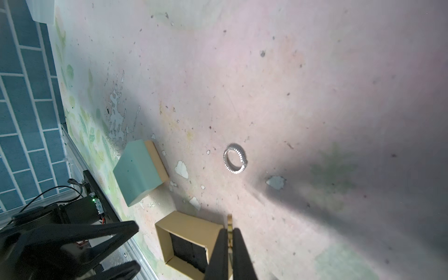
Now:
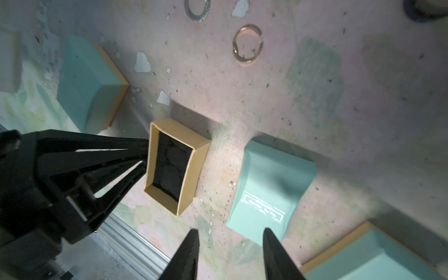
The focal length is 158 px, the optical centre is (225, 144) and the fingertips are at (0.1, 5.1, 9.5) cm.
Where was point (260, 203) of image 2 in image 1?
out of view
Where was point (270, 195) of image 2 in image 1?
out of view
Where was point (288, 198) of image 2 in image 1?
out of view
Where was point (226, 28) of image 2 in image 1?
[259, 188]
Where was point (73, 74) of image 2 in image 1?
[127, 169]
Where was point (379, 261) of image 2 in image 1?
out of view
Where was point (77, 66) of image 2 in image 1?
[130, 166]
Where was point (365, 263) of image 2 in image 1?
out of view
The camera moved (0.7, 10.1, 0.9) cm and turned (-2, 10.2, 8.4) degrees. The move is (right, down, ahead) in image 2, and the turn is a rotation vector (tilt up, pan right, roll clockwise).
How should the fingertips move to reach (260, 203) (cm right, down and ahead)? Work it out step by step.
Match in image 1: out of view, so can't triangulate
Depth ≈ 12.6 cm
Right of the camera ≈ 2.8 cm
Down from the camera ≈ 4.4 cm
Offset = (right, down, depth) - fingertips = (2.8, 4.4, 12.6) - (0.1, 5.1, 9.5) = (2.7, -0.7, 3.1) cm
Between the fingers? no
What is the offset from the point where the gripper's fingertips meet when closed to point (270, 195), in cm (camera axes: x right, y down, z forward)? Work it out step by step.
Match in image 1: out of view, so can't triangulate
Depth ≈ 12.0 cm
Right of the camera ≈ 3.4 cm
Down from the camera ≈ 3.6 cm
Offset = (right, down, depth) - fingertips = (3.4, 3.6, 12.0) - (0.1, 5.1, 9.5) = (3.3, -1.5, 2.5) cm
Between the fingers? no
